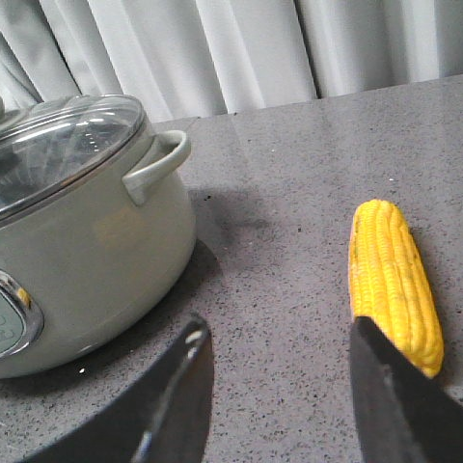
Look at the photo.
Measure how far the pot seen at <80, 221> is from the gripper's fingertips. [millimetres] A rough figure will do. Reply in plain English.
roughly 245 mm
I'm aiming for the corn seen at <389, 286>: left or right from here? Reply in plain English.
Easy: right.
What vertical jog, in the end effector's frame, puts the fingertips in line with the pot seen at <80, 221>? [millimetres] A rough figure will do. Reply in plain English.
Move 41 mm down.
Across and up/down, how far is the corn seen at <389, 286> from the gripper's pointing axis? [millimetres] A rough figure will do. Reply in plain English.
Go 67 mm right and 65 mm down.
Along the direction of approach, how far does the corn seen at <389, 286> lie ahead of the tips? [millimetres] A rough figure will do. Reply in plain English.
It's 151 mm.
